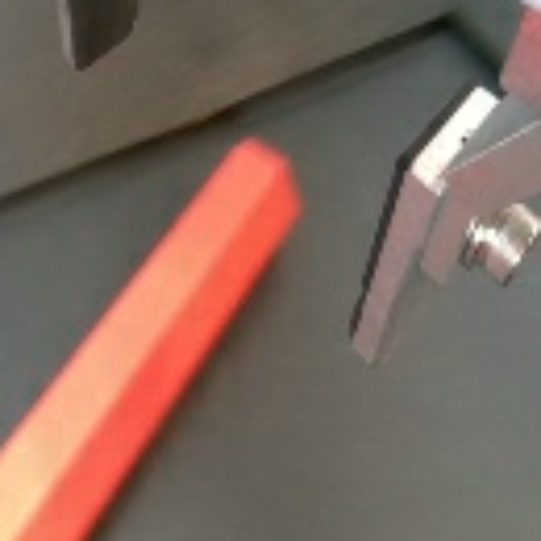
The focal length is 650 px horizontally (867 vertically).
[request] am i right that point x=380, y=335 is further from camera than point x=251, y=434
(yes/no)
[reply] No
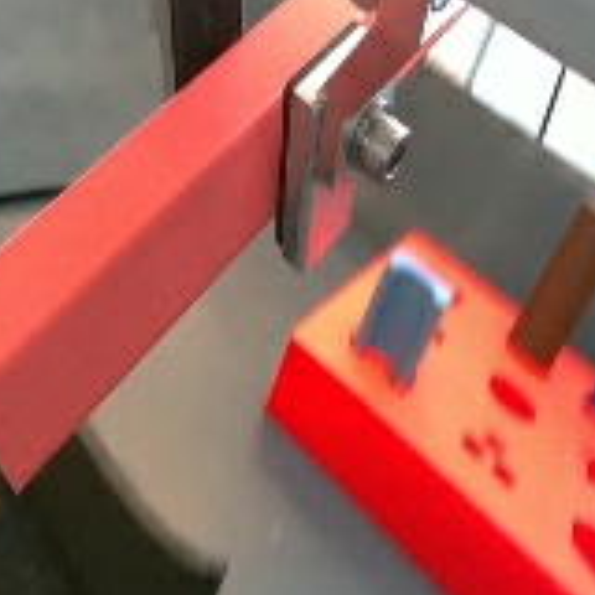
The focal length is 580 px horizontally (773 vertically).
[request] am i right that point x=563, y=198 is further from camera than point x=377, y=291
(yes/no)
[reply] Yes
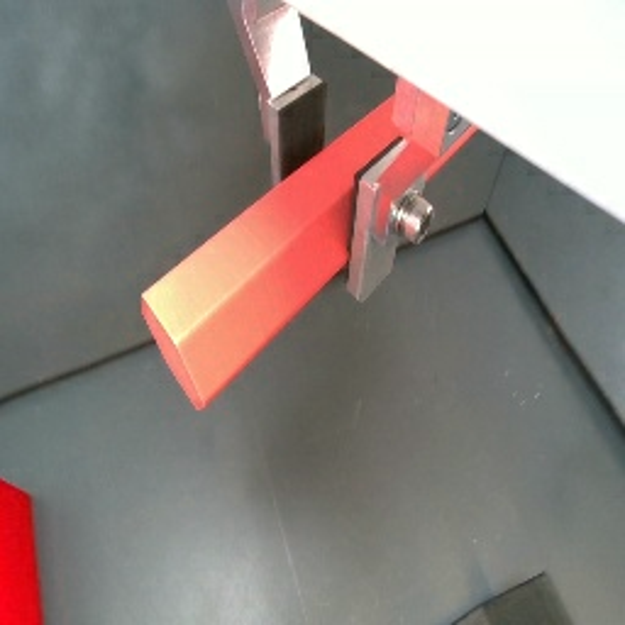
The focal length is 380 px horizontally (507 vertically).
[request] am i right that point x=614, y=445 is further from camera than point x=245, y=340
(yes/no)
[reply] Yes
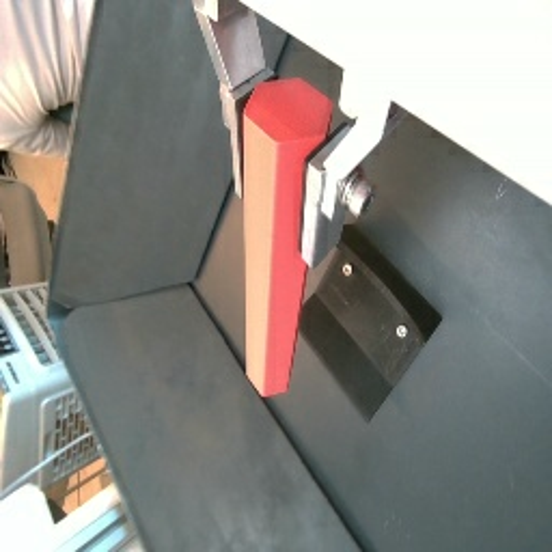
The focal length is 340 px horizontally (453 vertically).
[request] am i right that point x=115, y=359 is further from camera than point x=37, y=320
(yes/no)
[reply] No
